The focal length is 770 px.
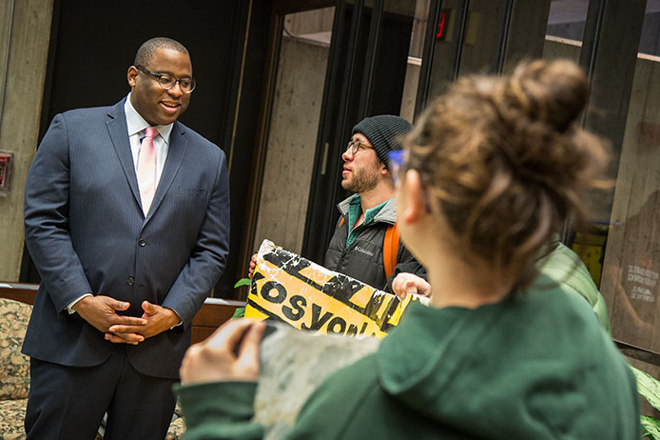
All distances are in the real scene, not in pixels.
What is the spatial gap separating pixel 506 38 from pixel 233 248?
3453 millimetres

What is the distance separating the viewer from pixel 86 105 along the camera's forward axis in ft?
20.0

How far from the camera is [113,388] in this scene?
2427 mm

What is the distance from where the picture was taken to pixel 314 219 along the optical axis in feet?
17.9

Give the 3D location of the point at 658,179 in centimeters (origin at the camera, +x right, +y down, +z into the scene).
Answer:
(135, -17, 313)

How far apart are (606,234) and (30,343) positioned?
230 cm

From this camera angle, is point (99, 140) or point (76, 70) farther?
point (76, 70)

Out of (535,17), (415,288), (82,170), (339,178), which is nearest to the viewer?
(415,288)

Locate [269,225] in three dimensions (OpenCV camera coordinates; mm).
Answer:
(-528, 46, 6716)

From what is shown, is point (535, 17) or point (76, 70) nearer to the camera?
point (535, 17)

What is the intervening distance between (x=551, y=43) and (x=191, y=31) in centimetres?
353

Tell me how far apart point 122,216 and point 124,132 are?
29cm

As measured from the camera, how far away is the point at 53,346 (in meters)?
2.35

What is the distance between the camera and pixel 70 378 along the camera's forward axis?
235 cm

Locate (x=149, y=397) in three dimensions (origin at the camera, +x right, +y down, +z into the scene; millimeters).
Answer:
(-582, 573, 2479)

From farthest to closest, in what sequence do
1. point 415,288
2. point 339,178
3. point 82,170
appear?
point 339,178 → point 82,170 → point 415,288

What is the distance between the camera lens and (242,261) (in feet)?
21.9

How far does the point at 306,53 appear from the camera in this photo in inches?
260

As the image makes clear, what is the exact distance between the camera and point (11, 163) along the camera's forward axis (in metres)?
5.88

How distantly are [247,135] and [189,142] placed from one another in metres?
4.06

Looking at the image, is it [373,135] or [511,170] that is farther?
[373,135]

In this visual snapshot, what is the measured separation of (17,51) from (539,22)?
13.1 feet

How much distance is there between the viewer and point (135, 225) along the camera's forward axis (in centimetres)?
239
